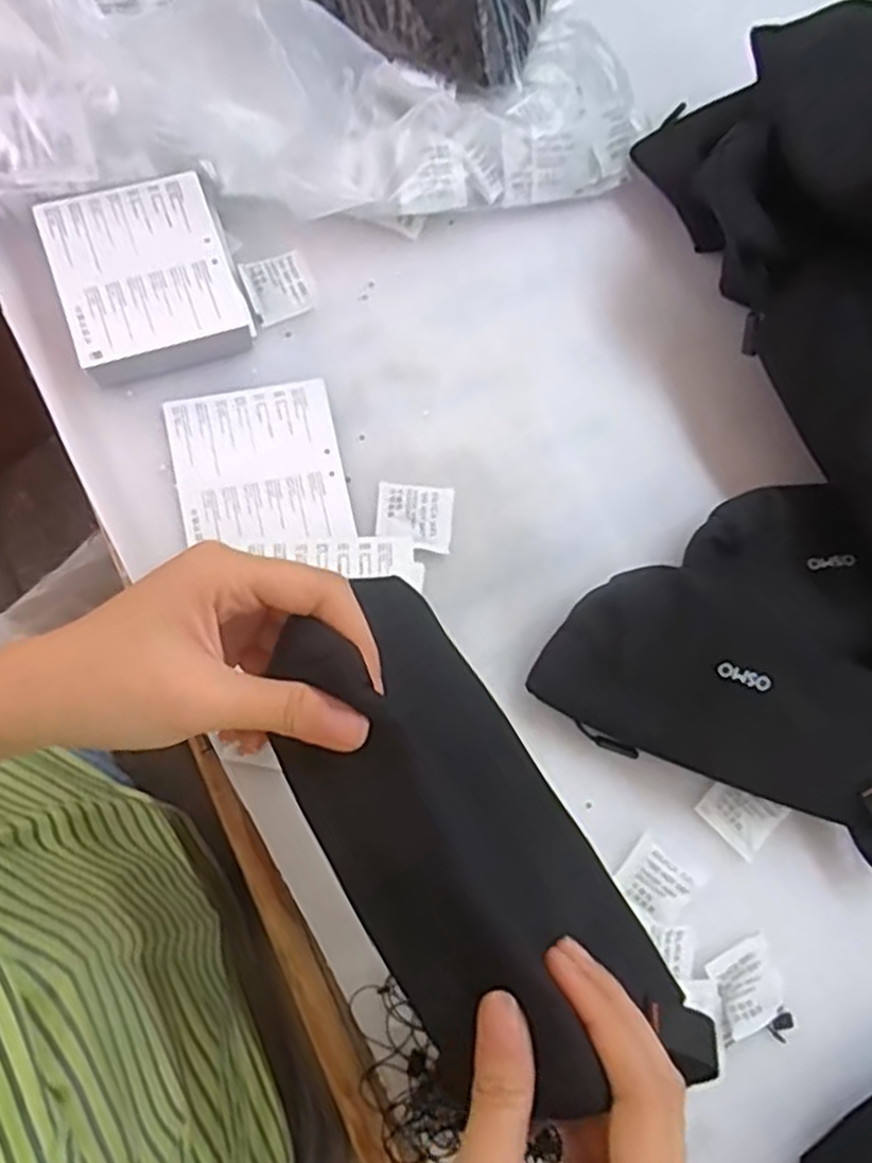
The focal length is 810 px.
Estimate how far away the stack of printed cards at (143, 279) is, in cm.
45.0
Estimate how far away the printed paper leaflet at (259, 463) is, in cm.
44.8
